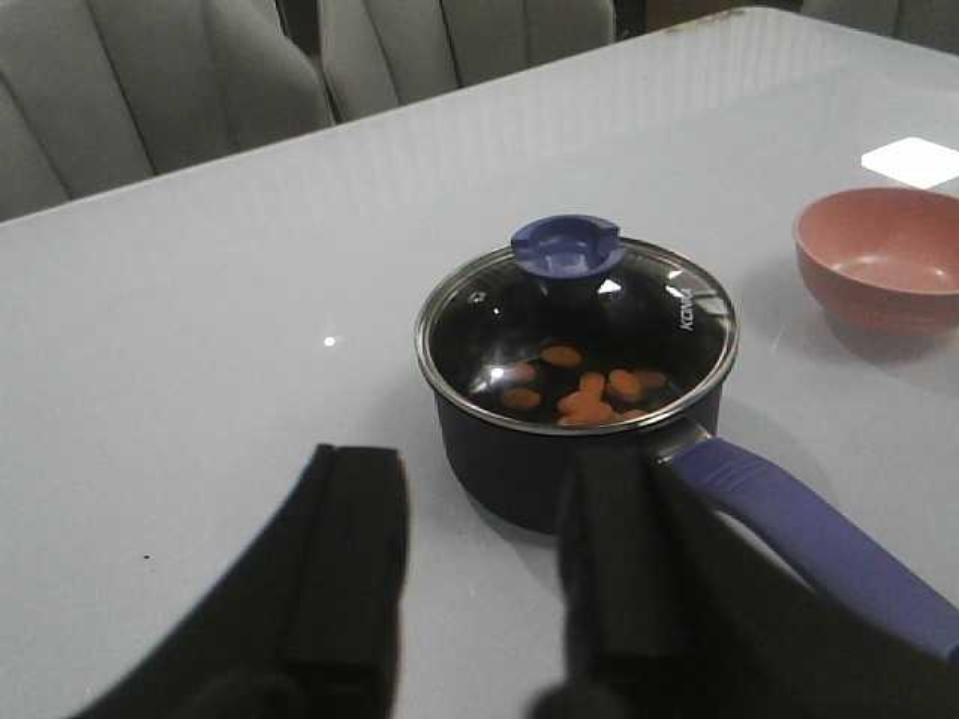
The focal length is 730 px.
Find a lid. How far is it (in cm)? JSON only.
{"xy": [544, 333], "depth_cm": 40.7}
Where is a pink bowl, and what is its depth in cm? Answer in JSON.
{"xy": [877, 247], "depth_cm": 54.4}
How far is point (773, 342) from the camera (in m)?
0.502
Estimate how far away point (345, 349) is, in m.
0.547
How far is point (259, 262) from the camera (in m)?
0.664
